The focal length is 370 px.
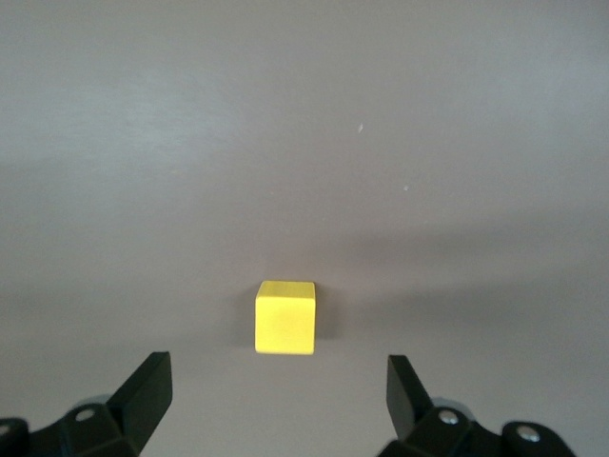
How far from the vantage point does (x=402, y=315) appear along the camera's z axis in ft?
1.144

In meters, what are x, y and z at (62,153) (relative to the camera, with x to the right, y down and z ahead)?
(-0.220, -0.069, 0.328)

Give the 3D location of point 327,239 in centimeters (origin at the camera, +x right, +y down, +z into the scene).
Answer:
(1.9, 0.9, 33.9)

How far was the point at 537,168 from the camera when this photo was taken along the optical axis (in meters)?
0.329

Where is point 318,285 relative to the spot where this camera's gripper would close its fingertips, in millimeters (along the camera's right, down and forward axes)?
(21, -8, 181)

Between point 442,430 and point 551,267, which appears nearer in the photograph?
point 442,430

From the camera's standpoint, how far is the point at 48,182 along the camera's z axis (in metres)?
0.332

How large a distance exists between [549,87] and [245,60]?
26.7 cm

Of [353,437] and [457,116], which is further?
[353,437]

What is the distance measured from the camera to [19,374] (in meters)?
0.358

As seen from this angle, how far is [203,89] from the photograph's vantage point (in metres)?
0.320

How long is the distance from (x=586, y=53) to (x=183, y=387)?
47.7 cm

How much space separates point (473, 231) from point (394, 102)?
0.138 metres

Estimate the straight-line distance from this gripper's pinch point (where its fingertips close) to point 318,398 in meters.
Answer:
0.225

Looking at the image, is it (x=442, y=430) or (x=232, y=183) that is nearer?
(x=442, y=430)

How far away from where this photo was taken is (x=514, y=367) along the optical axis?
1.166 feet

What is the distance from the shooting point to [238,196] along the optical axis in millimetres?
333

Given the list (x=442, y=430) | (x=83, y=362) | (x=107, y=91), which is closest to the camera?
(x=442, y=430)

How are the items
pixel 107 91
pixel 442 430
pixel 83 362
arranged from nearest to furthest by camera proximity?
1. pixel 442 430
2. pixel 107 91
3. pixel 83 362

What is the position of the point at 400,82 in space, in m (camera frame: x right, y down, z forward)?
(0.081, -0.128, 0.319)

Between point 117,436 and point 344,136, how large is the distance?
0.279m

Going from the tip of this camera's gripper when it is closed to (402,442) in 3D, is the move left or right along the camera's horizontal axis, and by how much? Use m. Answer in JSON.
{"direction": "right", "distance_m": 0.034}

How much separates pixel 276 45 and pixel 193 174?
0.134m

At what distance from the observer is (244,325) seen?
351mm

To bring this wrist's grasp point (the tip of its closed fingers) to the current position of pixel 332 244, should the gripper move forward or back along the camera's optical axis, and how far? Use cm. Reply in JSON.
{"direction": "forward", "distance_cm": 17.6}

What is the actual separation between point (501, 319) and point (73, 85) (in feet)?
1.461

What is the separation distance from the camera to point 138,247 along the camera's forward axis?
0.340m
